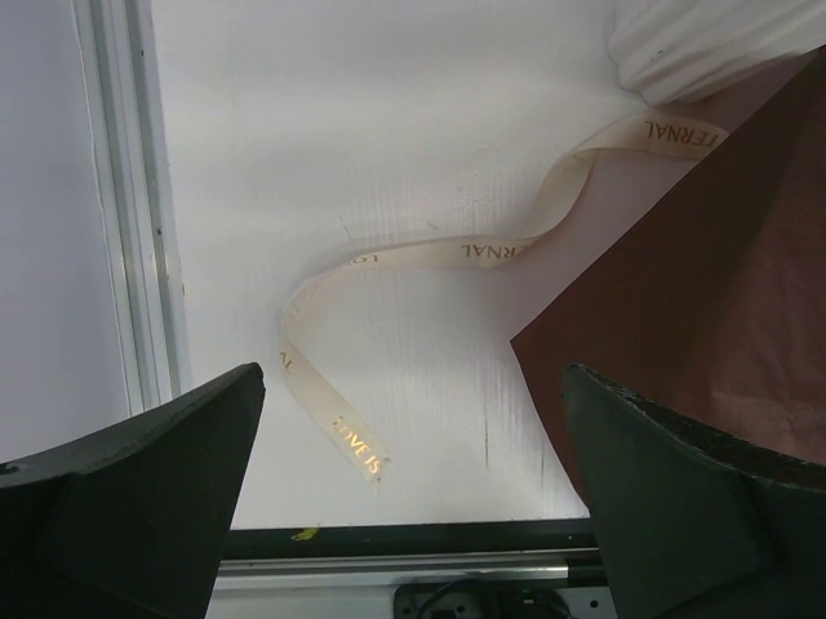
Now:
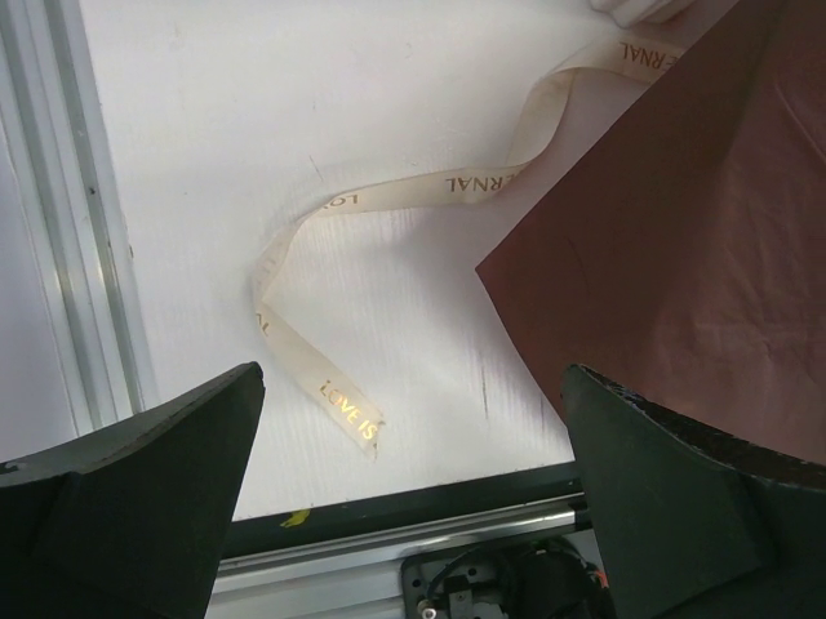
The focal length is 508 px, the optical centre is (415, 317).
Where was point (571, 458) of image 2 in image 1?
[570, 514]
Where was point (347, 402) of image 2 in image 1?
[357, 438]
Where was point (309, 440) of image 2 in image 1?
[321, 467]
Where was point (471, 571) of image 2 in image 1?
[460, 608]
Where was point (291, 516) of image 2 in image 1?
[301, 531]
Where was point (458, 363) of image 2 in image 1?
[463, 413]
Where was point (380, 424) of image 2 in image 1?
[385, 461]
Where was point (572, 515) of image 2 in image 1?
[565, 570]
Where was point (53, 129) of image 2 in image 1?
[132, 179]
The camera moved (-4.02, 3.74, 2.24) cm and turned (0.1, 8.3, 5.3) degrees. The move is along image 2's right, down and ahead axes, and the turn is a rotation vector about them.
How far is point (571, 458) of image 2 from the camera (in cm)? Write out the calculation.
Match in image 1: (570, 514)
Lens distortion: small
Corrected for the turn = (570, 514) rotated by (-0.1, -8.3, -5.3) degrees = (509, 497)
Shift in x = 509 - 571 = -62 px
Pixels from centre = 509 - 415 = 94 px
Depth = (focal length * move right - pixels from centre * move ahead) / shift = (508 * (-4.02) - 94 * 2.24) / (-62) = (-2042.16 - 210.56) / (-62) = -2252.72 / (-62) = 36.3 cm
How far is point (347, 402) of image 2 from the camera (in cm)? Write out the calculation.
Match in image 1: (357, 438)
Lens distortion: small
Corrected for the turn = (357, 438) rotated by (-0.1, -8.3, -5.3) degrees = (293, 451)
Shift in x = 293 - 347 = -54 px
Pixels from centre = 293 - 415 = -122 px
Depth = (focal length * move right - pixels from centre * move ahead) / shift = (508 * (-4.02) - (-122) * 2.24) / (-54) = (-2042.16 - (-273.28)) / (-54) = -1768.88 / (-54) = 32.8 cm
